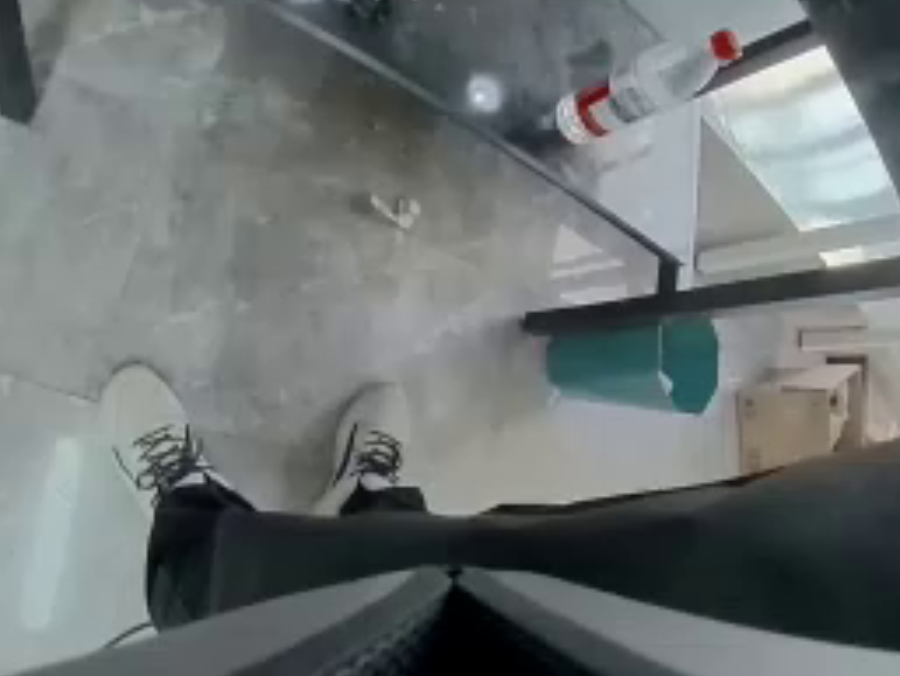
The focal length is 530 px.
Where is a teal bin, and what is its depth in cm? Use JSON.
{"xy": [653, 366], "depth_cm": 85.0}
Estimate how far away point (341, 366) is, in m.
0.802
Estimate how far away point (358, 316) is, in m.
0.828
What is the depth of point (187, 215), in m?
0.683
